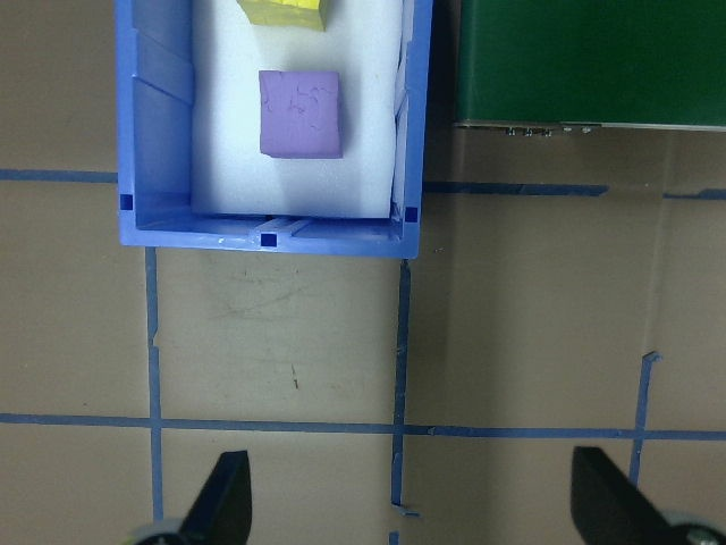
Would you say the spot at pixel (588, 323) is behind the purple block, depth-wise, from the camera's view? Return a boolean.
True
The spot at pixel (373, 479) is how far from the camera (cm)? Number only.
53
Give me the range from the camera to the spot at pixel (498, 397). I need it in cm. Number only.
51
